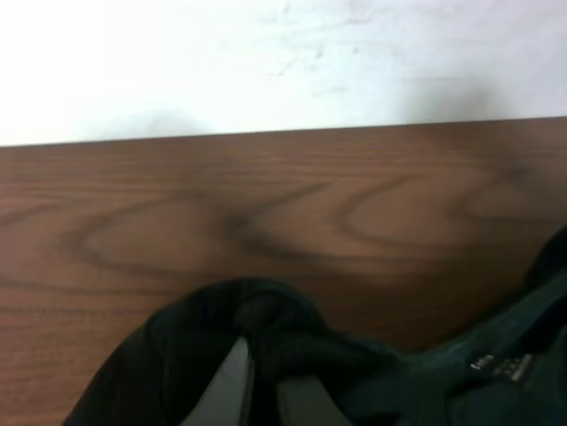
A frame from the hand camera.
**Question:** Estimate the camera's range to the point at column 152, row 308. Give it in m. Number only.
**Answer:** 0.251

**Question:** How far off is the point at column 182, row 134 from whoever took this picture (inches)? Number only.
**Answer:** 13.3

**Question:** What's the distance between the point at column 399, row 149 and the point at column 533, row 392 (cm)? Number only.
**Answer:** 21.5

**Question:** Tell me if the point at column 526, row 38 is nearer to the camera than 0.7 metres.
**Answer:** yep

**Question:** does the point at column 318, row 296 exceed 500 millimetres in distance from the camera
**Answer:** nope

